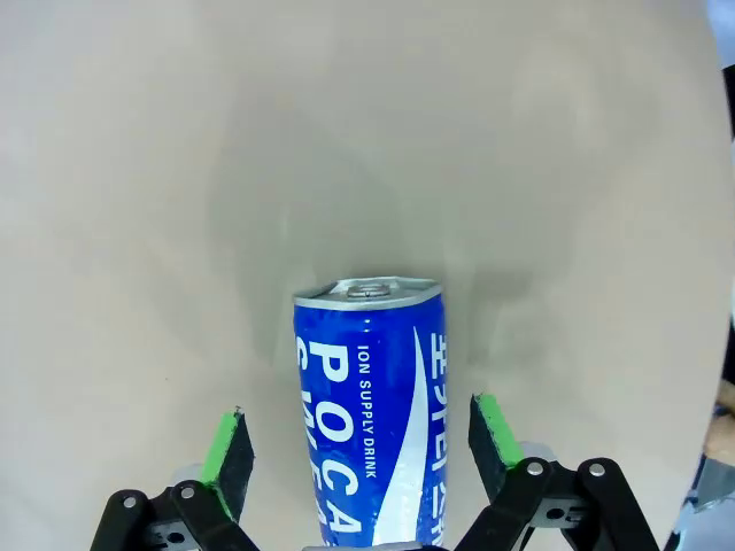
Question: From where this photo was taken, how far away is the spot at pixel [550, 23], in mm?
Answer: 151 millimetres

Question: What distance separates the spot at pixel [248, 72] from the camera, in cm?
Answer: 15.9 centimetres

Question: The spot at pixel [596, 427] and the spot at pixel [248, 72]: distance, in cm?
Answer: 23.4 centimetres

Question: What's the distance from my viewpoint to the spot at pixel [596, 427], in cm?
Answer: 17.6 centimetres

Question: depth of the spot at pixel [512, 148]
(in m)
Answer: 0.160 metres

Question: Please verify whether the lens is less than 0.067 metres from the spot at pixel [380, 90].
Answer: no

